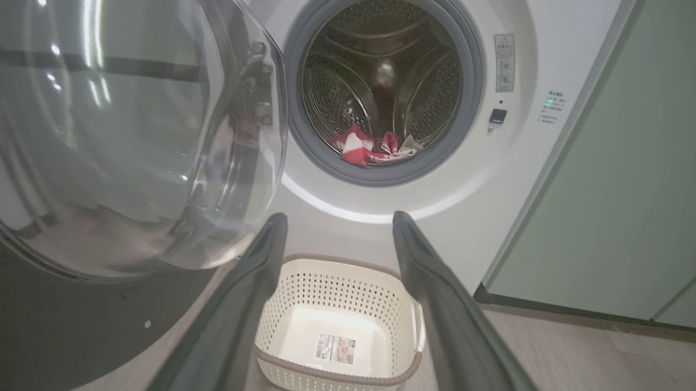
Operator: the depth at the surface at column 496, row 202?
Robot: roughly 50.5 centimetres
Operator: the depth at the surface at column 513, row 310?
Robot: roughly 72.2 centimetres
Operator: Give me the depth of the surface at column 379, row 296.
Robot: roughly 61.5 centimetres
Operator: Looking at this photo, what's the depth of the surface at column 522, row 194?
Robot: roughly 48.7 centimetres
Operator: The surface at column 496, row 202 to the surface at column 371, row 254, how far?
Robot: roughly 28.5 centimetres
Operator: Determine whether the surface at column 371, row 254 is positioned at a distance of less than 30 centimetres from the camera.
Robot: no
